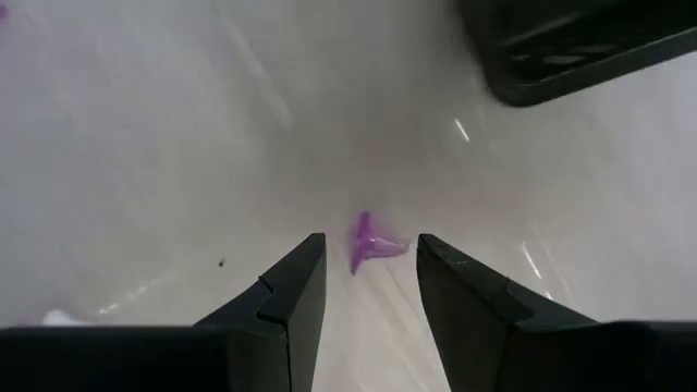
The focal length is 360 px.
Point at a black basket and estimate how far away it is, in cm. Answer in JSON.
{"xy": [555, 33], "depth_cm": 11.2}
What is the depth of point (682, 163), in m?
0.12
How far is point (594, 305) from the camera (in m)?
0.14
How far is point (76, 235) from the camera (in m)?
0.14
